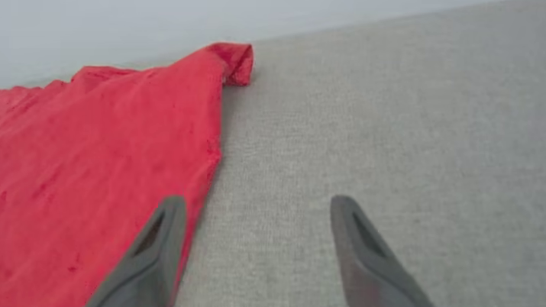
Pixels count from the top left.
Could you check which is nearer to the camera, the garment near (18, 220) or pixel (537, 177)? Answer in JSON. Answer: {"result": "pixel (537, 177)"}
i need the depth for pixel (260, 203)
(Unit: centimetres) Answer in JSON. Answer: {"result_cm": 21.8}
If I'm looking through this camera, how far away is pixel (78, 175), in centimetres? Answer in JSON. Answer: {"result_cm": 25.9}
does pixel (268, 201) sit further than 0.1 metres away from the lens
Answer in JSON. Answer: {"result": true}
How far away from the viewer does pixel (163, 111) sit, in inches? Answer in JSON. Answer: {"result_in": 11.2}
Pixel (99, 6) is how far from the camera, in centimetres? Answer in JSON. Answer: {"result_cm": 55.4}
